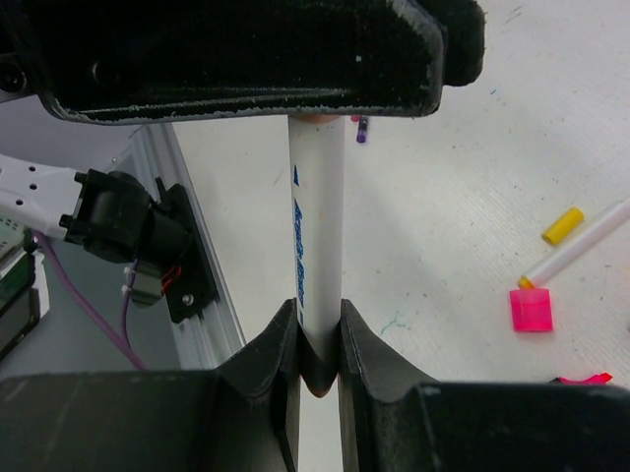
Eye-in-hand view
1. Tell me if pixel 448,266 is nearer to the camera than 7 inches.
nope
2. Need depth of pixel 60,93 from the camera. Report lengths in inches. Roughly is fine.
3 inches
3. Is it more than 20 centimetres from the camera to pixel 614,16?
yep
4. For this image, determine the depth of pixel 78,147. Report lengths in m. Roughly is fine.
0.65 metres
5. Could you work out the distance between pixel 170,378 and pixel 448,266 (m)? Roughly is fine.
0.32 metres
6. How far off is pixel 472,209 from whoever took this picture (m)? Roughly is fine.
0.34 metres
